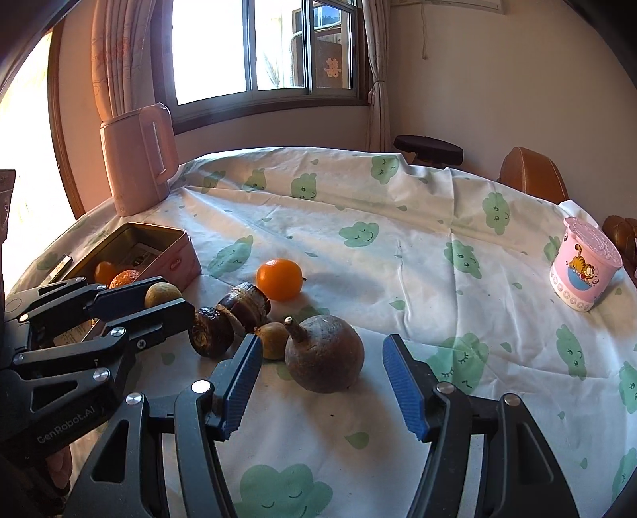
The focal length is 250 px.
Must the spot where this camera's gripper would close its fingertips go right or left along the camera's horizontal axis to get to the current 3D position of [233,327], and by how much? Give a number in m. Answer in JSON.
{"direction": "left", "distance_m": 0.064}

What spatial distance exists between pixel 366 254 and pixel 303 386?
0.517 feet

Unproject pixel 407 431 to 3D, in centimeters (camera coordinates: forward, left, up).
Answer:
(11.9, -5.2, -9.5)

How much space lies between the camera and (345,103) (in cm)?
164.1

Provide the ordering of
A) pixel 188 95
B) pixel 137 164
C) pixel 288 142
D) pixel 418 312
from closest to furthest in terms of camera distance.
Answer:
pixel 418 312
pixel 137 164
pixel 188 95
pixel 288 142

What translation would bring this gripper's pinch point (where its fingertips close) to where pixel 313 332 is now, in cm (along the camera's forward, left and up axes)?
(0.2, 0.5, 0.5)

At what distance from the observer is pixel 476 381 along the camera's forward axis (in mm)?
136

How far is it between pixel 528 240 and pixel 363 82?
7.245ft

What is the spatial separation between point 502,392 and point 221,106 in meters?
1.533

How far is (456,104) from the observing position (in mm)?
1546

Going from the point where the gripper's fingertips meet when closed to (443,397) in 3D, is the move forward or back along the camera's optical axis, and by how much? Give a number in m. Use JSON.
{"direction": "back", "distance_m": 0.062}

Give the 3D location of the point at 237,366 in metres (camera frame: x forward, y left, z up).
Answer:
(0.088, 0.033, -0.036)

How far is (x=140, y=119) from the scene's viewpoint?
291 mm

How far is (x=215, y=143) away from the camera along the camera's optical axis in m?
1.093

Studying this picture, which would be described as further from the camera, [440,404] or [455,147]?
[455,147]

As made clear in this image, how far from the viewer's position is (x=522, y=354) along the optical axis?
0.146 meters

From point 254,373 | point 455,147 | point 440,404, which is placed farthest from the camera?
point 455,147

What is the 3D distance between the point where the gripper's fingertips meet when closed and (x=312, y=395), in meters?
0.043

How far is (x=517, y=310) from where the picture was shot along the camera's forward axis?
18.1cm

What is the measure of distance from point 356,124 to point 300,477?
227.8 centimetres

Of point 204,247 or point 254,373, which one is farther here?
point 204,247

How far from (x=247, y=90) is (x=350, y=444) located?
1.623m

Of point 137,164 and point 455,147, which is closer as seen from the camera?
point 137,164

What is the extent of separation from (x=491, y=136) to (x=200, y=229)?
2.361m

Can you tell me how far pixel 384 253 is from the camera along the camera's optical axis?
9.90 inches

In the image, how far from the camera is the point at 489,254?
9.83 inches

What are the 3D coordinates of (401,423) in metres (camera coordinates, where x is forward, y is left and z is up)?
(0.124, -0.049, -0.091)
